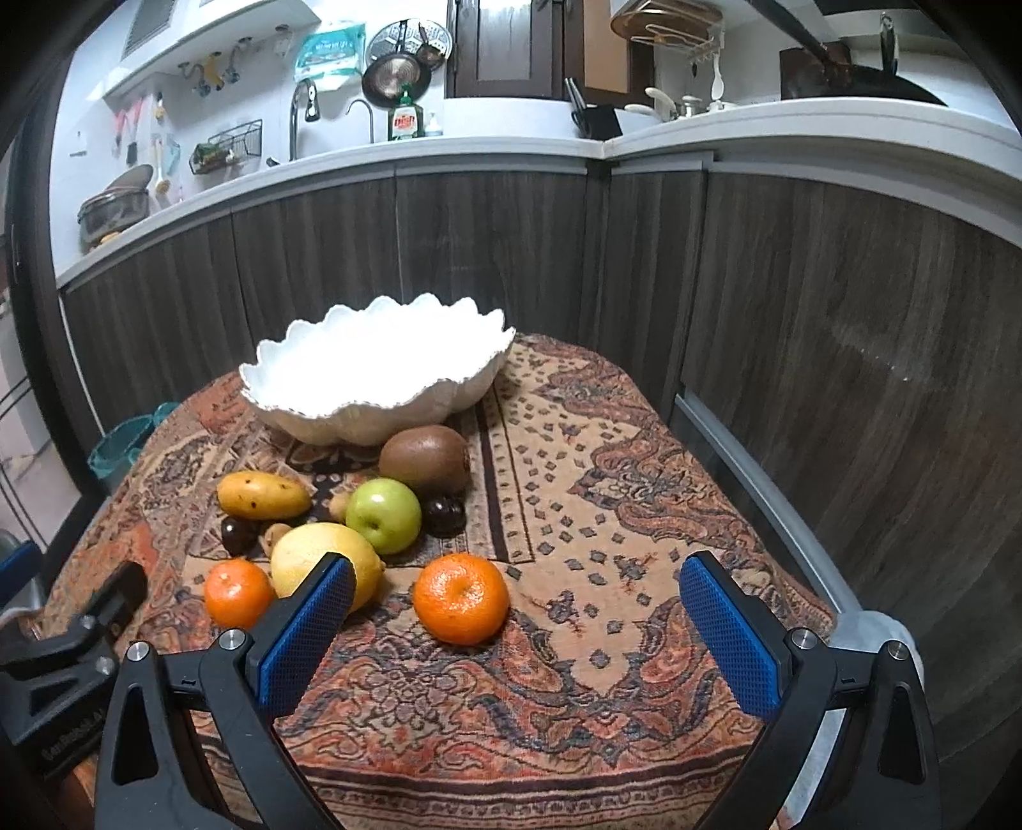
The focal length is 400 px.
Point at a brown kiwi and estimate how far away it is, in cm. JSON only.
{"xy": [427, 459], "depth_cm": 25.1}
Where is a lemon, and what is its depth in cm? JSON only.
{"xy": [303, 546], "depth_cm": 17.5}
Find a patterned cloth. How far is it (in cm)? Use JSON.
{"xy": [598, 713], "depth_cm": 15.1}
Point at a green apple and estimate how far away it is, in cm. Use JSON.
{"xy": [384, 511], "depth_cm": 21.7}
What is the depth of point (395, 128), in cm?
88.0
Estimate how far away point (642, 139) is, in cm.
47.4
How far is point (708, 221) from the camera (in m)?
0.400
